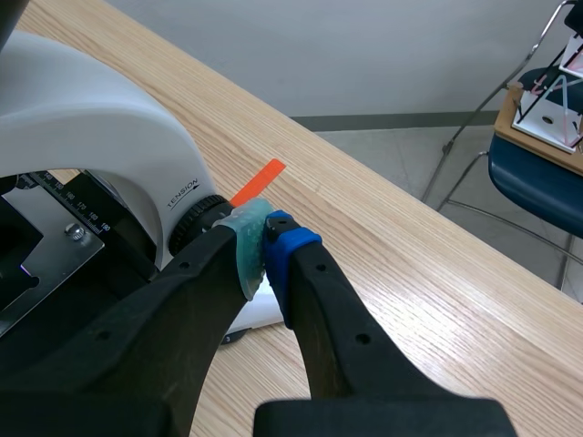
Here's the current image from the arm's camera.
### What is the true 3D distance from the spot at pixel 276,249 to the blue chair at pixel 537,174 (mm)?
approx. 946 mm

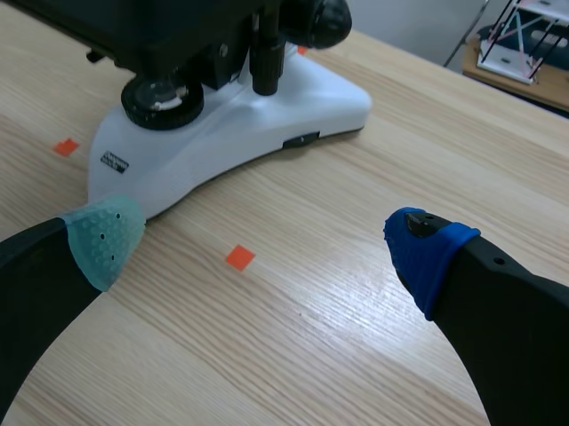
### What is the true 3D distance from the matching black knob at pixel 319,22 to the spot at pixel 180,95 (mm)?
approx. 125 mm

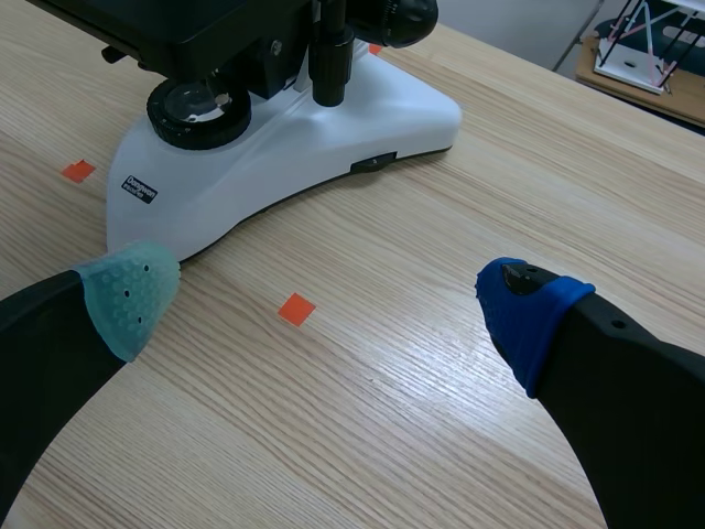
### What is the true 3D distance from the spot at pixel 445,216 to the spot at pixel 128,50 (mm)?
approx. 259 mm

